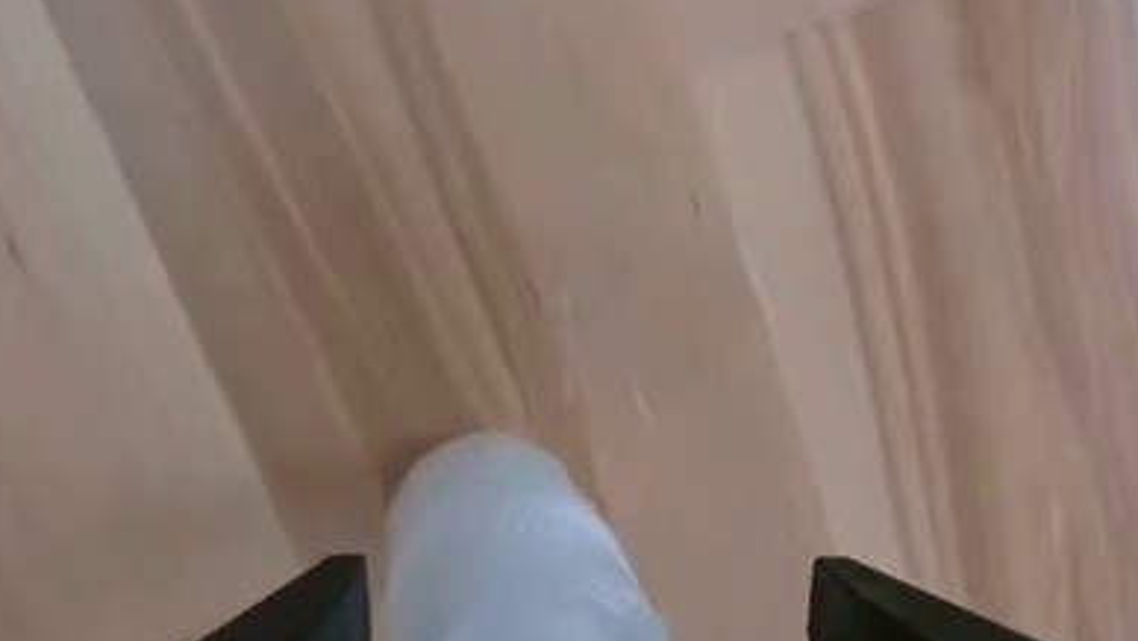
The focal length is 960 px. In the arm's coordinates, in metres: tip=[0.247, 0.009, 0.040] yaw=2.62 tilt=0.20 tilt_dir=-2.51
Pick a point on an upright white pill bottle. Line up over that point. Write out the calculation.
Upright white pill bottle: pixel (521, 627)
Where the gripper would land: (581, 545)
Error right in the image ≈ -0.008 m
Error up in the image ≈ -0.008 m
Image right, in the arm's axes = (cos(yaw), sin(yaw)) = (cos(2.62), sin(2.62)) = (-0.867, 0.498)
Image up, in the arm's axes = (-sin(yaw), cos(yaw)) = (-0.498, -0.867)
Move = error right × image right + error up × image up = -0.008 × (-0.867, 0.498) + (-0.008) × (-0.498, -0.867) = (0.011, 0.003) m
Target = tip + move = (0.247, 0.009) + (0.011, 0.003) = (0.258, 0.012) m
Length of the move = √(0.011² + 0.003²) = 0.011 m
Lined up before moving (within 0.02 m)? 0.011 < 0.02, so yes
